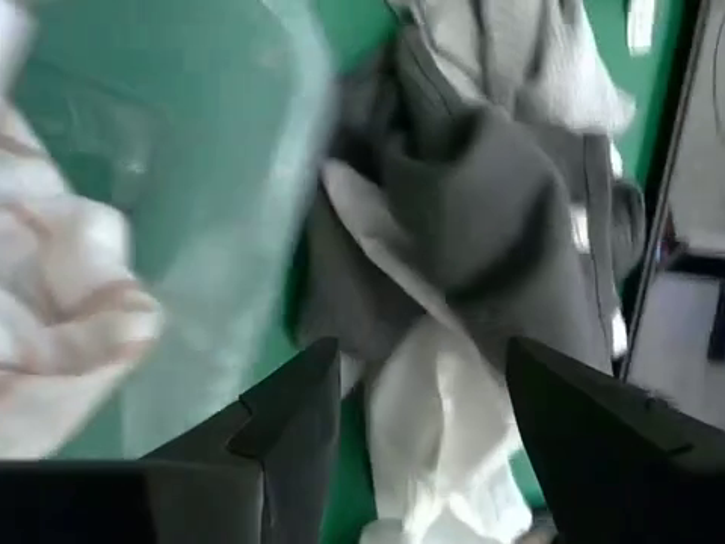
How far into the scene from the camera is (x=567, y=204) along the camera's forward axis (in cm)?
22.6

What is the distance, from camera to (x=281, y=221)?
0.304 meters

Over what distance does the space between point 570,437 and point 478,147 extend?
0.511 ft

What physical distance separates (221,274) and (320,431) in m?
0.224

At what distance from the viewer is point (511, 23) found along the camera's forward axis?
0.330 meters

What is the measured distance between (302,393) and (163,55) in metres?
0.244

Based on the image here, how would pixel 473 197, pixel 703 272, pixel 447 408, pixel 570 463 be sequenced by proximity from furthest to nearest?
pixel 703 272 → pixel 447 408 → pixel 473 197 → pixel 570 463

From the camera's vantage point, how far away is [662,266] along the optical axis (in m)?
1.267

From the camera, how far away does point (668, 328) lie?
216.7cm

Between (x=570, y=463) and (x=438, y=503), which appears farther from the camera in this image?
(x=438, y=503)

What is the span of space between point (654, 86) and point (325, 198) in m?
0.386

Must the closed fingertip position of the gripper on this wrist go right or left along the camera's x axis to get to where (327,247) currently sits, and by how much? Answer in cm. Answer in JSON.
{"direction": "left", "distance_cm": 3.6}

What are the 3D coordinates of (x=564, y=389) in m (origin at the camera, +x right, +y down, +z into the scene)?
(0.033, 0.019, 0.079)

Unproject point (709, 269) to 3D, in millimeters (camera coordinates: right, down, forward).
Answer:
(1147, -7, 1557)

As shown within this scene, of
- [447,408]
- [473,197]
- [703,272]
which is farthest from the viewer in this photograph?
[703,272]

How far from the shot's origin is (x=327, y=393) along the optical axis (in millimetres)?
85

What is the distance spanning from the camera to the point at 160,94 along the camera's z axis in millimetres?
261

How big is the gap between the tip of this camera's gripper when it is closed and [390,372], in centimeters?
18.8

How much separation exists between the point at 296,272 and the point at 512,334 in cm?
14.6

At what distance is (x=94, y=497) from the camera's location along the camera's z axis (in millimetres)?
36

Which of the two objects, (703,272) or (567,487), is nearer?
(567,487)

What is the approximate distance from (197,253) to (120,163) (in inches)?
2.38

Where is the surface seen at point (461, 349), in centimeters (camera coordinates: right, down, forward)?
(5.4, 4.2, 26.2)

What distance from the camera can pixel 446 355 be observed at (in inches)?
10.43

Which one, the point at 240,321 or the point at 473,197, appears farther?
the point at 240,321

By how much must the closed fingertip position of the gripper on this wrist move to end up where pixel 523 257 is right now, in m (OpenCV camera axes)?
(0.060, -0.026, 0.118)

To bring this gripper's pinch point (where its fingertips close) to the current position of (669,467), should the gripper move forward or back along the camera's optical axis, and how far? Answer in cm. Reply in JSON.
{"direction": "back", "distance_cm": 5.3}
